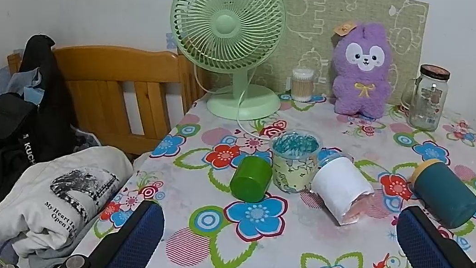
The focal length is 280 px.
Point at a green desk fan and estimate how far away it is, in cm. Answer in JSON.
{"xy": [228, 13], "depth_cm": 46.5}
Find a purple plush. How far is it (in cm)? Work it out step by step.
Location: (362, 58)
Edge pixels: (335, 70), (388, 70)
Apparent size = 388 - 335 = 53 px
Real size ~ 12.4 cm
Depth = focal length * real size / apparent size = 280 * 12.4 / 53 = 65.5 cm
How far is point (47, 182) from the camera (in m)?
0.447
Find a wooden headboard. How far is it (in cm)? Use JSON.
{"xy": [93, 71], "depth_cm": 75.0}
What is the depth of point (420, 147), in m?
0.532
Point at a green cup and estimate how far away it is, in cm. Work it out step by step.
Location: (248, 184)
Edge pixels: (242, 200), (260, 157)
Apparent size = sqrt((260 - 242)**2 + (200 - 157)**2) = 47 px
Real size ~ 6.7 cm
Depth = focal length * real size / apparent size = 280 * 6.7 / 47 = 39.9 cm
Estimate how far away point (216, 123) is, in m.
0.596
